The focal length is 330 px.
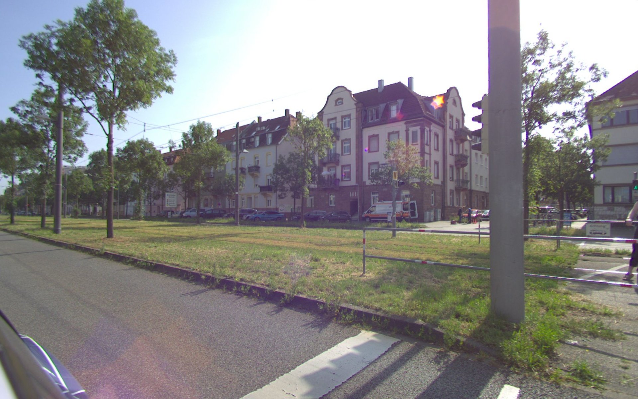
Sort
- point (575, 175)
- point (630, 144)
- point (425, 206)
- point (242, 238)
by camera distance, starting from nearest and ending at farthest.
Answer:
point (242, 238) < point (575, 175) < point (630, 144) < point (425, 206)

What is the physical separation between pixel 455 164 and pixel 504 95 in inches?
1766

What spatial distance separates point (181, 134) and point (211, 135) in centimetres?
280

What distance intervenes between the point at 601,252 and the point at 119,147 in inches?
1676

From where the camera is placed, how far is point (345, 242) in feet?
42.0

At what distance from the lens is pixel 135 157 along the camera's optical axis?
38.9 metres

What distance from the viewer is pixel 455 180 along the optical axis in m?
45.3

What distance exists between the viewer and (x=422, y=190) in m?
37.8

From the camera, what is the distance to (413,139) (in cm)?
3870

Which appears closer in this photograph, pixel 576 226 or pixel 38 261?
pixel 38 261

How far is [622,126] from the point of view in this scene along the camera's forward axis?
88.4 feet

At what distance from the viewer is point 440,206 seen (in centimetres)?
4163

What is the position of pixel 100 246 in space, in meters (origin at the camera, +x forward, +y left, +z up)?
(11.12, 7.16, -1.57)

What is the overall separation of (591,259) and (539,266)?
243 centimetres

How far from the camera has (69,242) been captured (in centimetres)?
1332

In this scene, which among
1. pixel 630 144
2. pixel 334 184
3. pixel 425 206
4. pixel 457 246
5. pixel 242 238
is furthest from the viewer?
pixel 334 184

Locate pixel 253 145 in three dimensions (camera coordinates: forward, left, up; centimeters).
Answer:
(5887, 1074, 918)

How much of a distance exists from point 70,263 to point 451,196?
4343 centimetres

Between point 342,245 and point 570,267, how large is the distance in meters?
6.58

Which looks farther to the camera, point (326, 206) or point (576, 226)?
point (326, 206)

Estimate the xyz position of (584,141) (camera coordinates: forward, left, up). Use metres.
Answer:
(21.38, -17.48, 3.56)

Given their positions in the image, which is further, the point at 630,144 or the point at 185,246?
the point at 630,144

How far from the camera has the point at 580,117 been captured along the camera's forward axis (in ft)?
39.0
